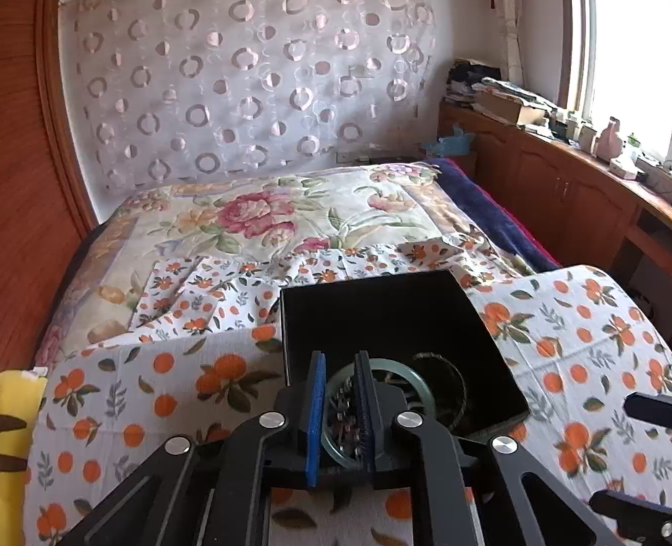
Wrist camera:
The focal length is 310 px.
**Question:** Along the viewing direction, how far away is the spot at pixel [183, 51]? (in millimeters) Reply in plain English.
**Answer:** In this image, the depth of the spot at pixel [183, 51] is roughly 1282 mm.

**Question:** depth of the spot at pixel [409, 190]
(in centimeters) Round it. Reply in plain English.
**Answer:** In camera coordinates, the spot at pixel [409, 190] has a depth of 111 cm.

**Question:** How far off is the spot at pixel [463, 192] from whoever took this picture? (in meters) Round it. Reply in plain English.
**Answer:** Looking through the camera, the spot at pixel [463, 192] is about 1.10 m away.

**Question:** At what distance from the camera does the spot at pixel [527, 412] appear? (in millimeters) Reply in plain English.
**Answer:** The depth of the spot at pixel [527, 412] is 130 mm.

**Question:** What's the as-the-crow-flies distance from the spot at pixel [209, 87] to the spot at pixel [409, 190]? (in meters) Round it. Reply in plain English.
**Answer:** As the crow flies, the spot at pixel [209, 87] to the spot at pixel [409, 190] is 1.35 m.

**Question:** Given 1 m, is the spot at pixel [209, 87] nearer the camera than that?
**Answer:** No

